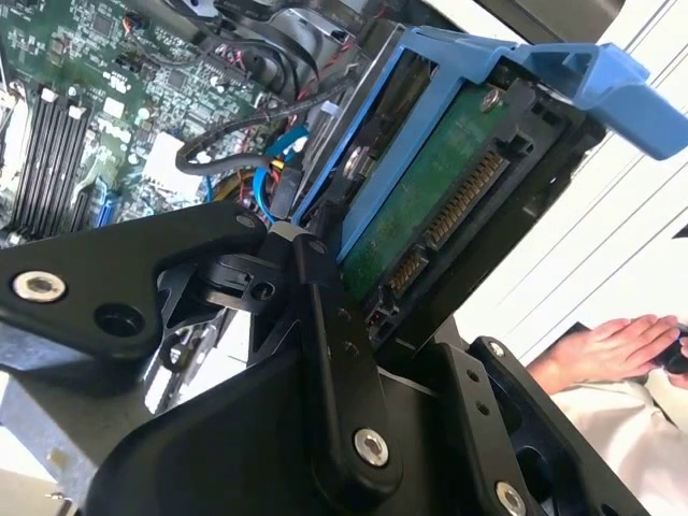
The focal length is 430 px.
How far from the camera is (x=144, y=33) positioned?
31.0cm

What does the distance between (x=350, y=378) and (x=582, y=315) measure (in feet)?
1.534

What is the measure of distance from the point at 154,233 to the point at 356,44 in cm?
19.3

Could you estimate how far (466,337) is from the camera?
0.475m

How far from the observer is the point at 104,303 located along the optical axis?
6.8 centimetres

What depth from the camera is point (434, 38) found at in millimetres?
138

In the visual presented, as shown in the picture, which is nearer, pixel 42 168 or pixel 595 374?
pixel 42 168

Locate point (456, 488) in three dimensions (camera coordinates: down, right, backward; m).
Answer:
(0.041, 0.020, -0.075)

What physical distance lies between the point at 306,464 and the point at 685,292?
0.685 meters

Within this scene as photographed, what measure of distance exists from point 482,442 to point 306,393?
0.035 m

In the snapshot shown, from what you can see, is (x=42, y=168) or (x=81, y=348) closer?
(x=81, y=348)

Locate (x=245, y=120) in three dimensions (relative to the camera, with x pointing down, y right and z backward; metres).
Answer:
(-0.071, -0.051, -0.222)

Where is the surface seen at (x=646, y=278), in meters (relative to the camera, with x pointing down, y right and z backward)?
(0.029, 0.395, -0.547)

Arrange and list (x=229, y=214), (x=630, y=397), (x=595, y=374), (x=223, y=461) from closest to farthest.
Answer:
1. (x=223, y=461)
2. (x=229, y=214)
3. (x=595, y=374)
4. (x=630, y=397)

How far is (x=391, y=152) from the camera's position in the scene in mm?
129

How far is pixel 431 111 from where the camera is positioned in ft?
0.375

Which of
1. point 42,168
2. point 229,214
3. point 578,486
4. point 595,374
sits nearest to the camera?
point 578,486

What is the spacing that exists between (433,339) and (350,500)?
0.200 ft

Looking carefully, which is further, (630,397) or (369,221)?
(630,397)

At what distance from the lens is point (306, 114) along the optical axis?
280mm

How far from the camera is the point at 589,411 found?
79.9 cm

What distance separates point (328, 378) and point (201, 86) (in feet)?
1.035

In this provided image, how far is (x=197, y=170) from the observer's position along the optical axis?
19.1 cm
